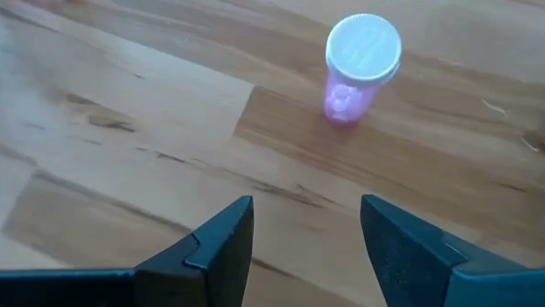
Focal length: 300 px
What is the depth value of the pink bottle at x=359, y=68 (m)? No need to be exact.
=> 0.10 m
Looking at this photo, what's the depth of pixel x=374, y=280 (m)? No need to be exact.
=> 0.15 m
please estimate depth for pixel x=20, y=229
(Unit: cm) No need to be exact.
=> 17 cm
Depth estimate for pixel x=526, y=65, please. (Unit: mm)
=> 158 mm
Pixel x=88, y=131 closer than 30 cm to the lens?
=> yes
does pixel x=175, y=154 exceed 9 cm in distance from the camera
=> yes
